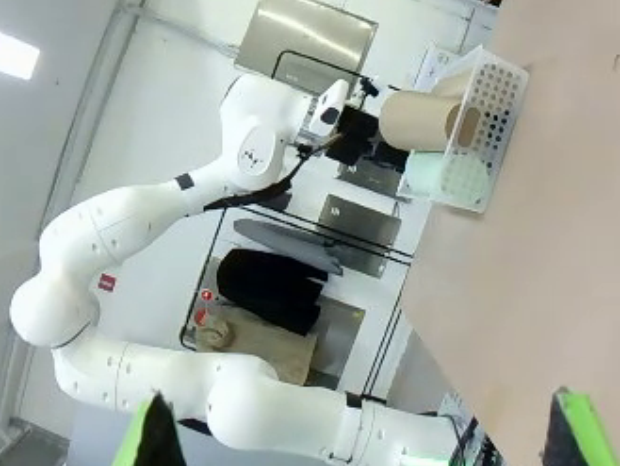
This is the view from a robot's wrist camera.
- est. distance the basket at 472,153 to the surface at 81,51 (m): 3.45
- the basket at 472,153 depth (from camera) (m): 0.83
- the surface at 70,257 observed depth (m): 0.96
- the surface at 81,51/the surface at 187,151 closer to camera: surface at 81,51
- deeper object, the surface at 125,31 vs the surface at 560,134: surface at 125,31
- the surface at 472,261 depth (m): 0.82
